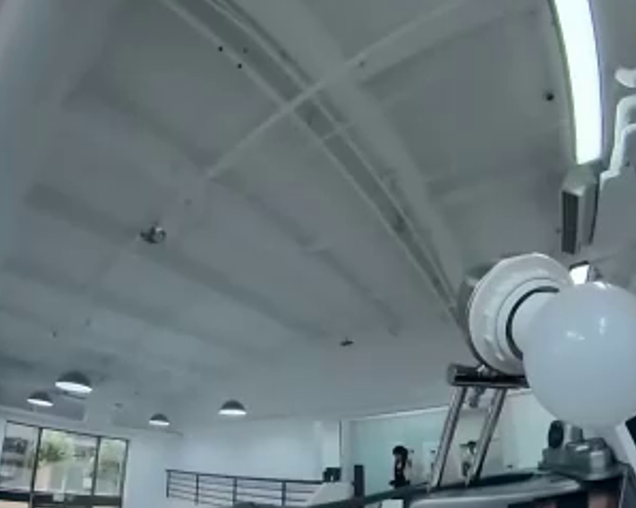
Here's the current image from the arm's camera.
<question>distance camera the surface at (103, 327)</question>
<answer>About 4991 millimeters from the camera.</answer>
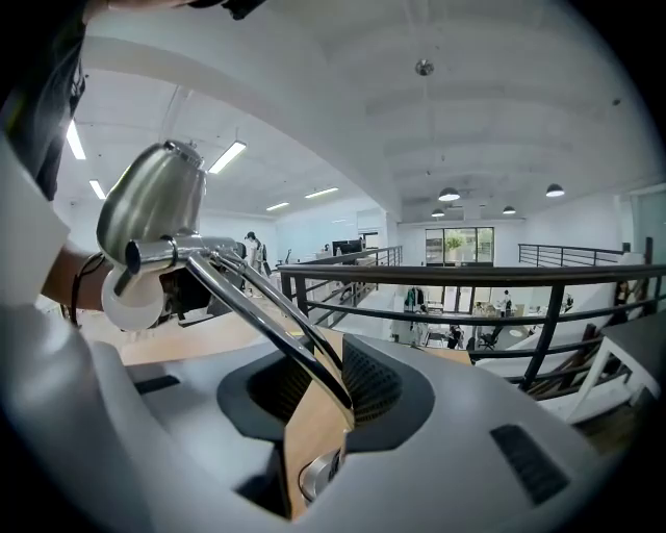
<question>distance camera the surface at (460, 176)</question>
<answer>About 4214 millimeters from the camera.</answer>
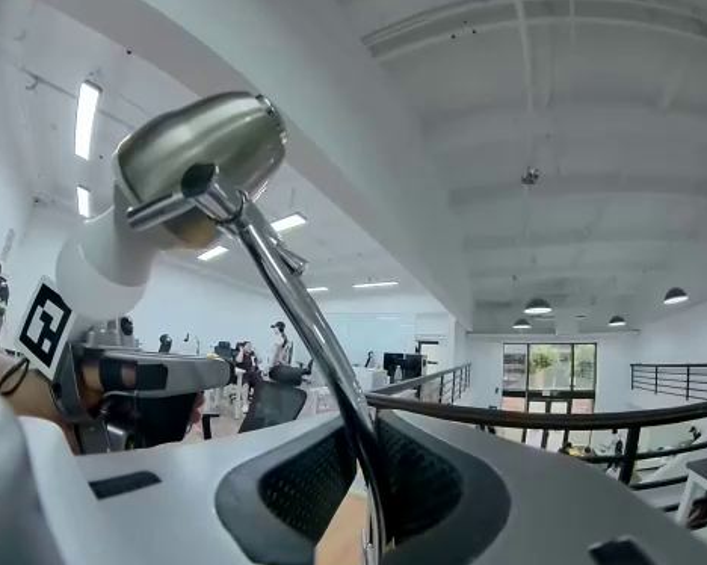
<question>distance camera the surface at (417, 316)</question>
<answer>About 6141 millimeters from the camera.</answer>
